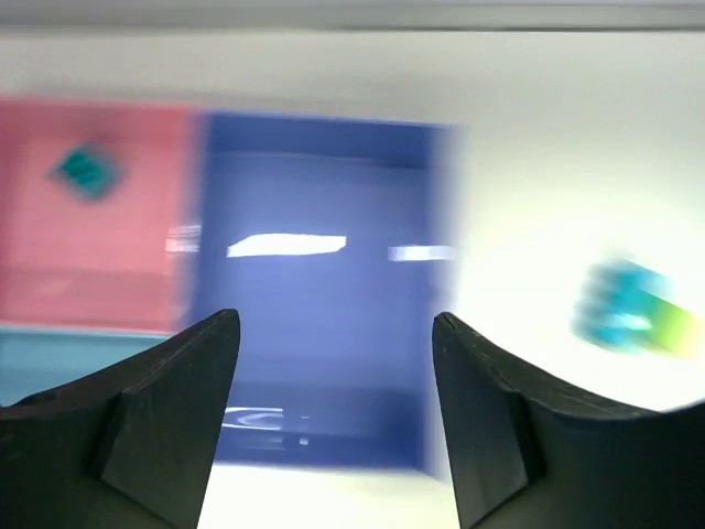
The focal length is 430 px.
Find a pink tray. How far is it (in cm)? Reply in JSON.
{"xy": [100, 244], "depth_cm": 33.7}
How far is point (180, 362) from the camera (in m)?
0.100
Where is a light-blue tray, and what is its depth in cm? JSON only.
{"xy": [55, 357], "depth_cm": 32.9}
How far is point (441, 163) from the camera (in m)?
0.351
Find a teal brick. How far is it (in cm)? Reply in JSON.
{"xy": [87, 170], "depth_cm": 33.8}
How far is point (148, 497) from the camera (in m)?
0.085
